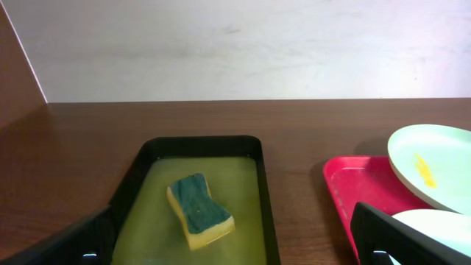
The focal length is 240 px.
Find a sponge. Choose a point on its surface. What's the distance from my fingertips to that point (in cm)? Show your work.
Where the fingertips would meet: pixel (233, 217), depth ≈ 9.5 cm
Sponge: pixel (199, 210), depth ≈ 27.6 cm
Forward = object depth - fingertip depth = 27.6 - 9.5 = 18.1 cm
Right of the fingertips ≈ -4.2 cm
Down from the fingertips ≈ 5.6 cm
Straight-line distance = √(forward² + right² + down²) = √(18.1² + (-4.2)² + 5.6²) = 19.4 cm
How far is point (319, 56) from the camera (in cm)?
56.0
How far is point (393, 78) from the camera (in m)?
0.582
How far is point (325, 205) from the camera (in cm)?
31.4
